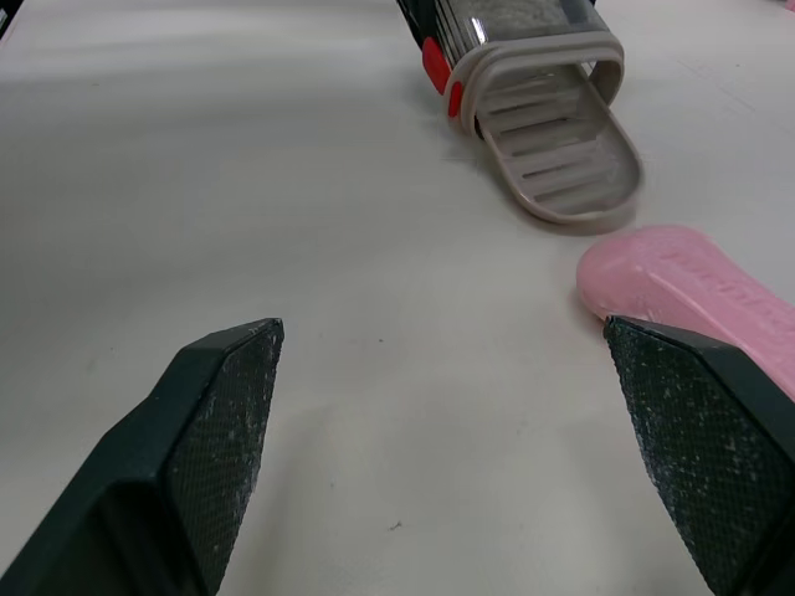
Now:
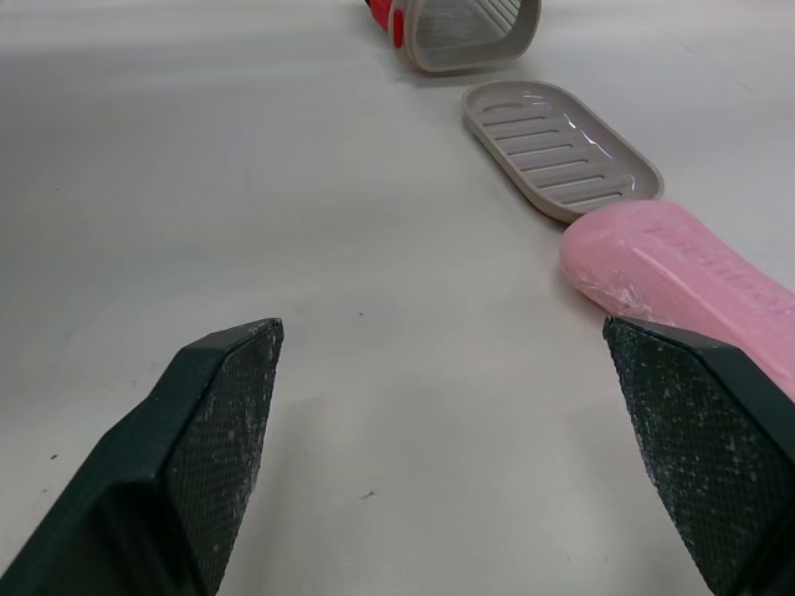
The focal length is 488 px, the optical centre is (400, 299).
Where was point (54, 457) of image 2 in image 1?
hidden
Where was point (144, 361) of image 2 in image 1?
hidden
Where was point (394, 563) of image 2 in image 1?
[424, 591]
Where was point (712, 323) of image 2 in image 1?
hidden
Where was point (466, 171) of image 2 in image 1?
[481, 196]
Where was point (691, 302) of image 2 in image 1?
[710, 328]
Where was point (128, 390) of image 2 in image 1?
hidden
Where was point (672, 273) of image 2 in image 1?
[691, 300]
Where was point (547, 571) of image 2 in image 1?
out of view
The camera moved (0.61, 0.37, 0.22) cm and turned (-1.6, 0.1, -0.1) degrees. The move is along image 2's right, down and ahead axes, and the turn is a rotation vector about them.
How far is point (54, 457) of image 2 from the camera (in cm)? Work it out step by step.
Same point in image 1: hidden, so can't triangulate
Estimated depth ~ 11.0 cm
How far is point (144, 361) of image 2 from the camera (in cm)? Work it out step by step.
Same point in image 1: hidden, so can't triangulate
Estimated depth ~ 12.6 cm
